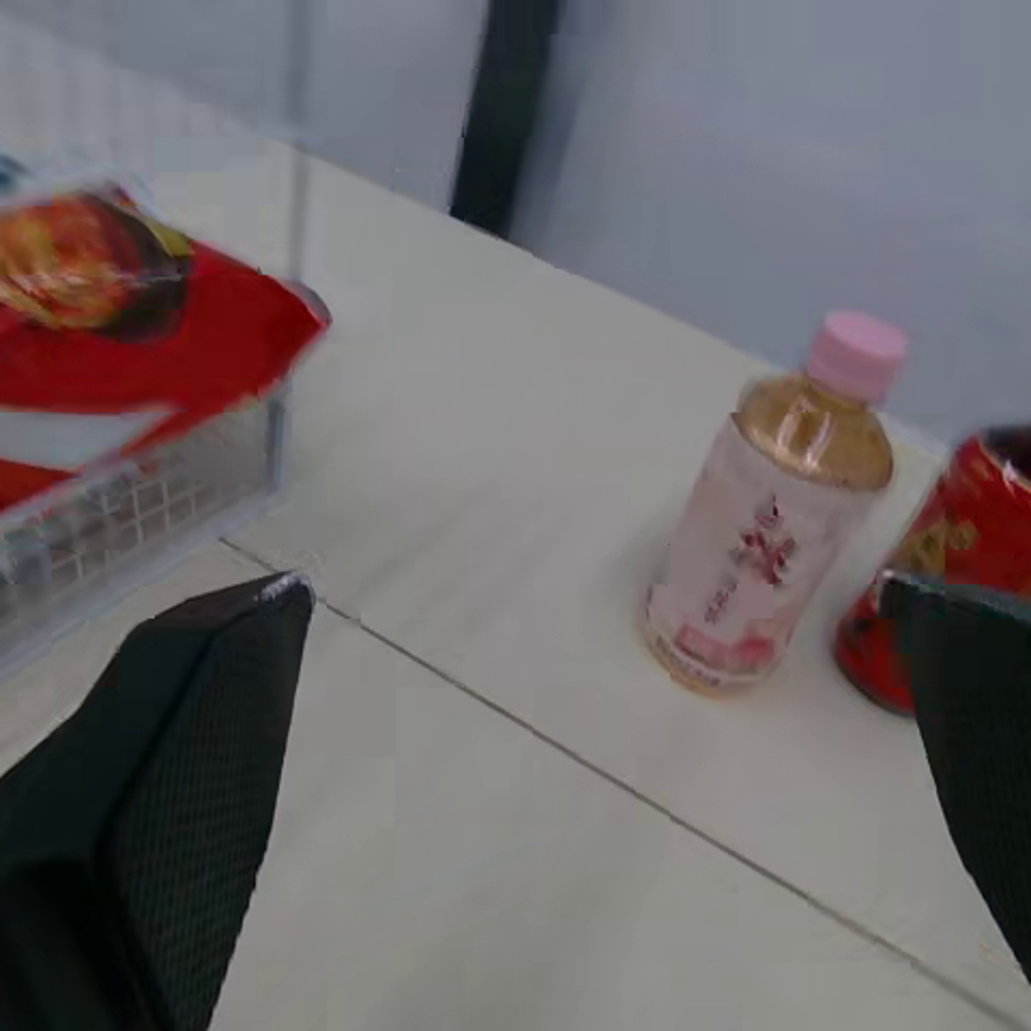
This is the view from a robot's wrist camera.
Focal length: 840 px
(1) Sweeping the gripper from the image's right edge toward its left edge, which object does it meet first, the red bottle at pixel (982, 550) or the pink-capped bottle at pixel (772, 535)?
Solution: the red bottle
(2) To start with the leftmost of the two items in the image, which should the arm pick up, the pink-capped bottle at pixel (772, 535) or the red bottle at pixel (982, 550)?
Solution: the pink-capped bottle
